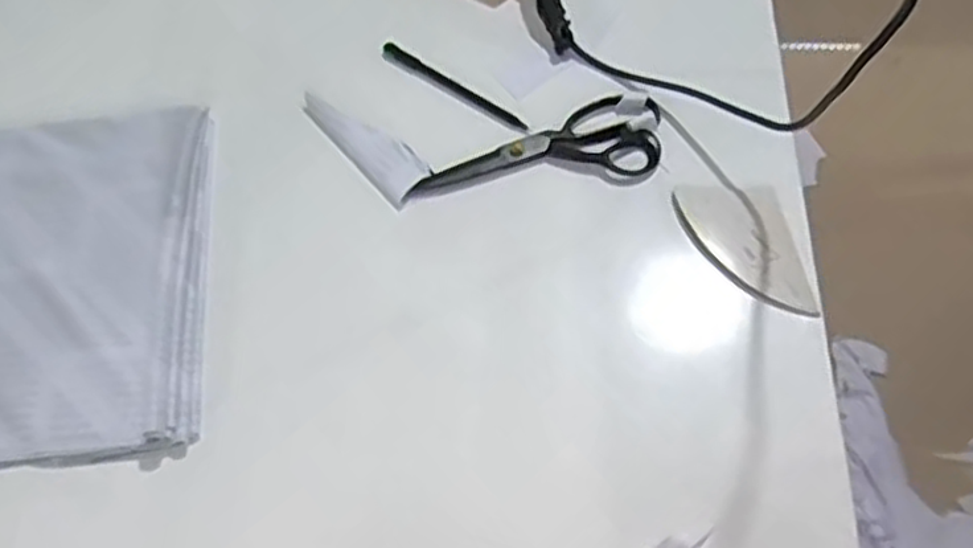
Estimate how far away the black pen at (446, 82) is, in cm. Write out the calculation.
Edges: (382, 45), (527, 131)
Physical size parallel to the image plane: about 14.7 cm
Size in the image = sqrt((527 - 382)^2 + (131 - 45)^2) = 169 px
Focal length: about 880 px
Depth = focal length * physical size / size in the image = 880 * 14.7 / 169 = 76.5 cm
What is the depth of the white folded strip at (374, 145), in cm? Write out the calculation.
Edges: (305, 93), (405, 198)
Physical size parallel to the image plane: about 12.2 cm
Size in the image = sqrt((405 - 305)^2 + (198 - 93)^2) = 145 px
Depth = focal length * physical size / size in the image = 880 * 12.2 / 145 = 74.0 cm
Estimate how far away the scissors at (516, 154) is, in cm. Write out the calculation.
Edges: (410, 187), (659, 164)
Physical size parallel to the image plane: about 20.4 cm
Size in the image = sqrt((659 - 410)^2 + (187 - 164)^2) = 250 px
Depth = focal length * physical size / size in the image = 880 * 20.4 / 250 = 71.8 cm
